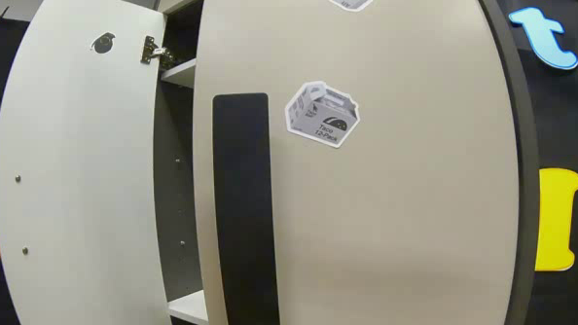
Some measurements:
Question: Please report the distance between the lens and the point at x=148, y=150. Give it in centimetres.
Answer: The point at x=148, y=150 sits about 46.8 cm away.

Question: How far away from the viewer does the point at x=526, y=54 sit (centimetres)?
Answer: The point at x=526, y=54 sits about 67.3 cm away.

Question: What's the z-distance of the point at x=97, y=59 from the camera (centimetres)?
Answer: That's 39.0 cm.

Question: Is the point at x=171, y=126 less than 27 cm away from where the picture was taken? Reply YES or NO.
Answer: NO

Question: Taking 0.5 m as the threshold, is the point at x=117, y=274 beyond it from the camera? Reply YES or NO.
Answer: NO

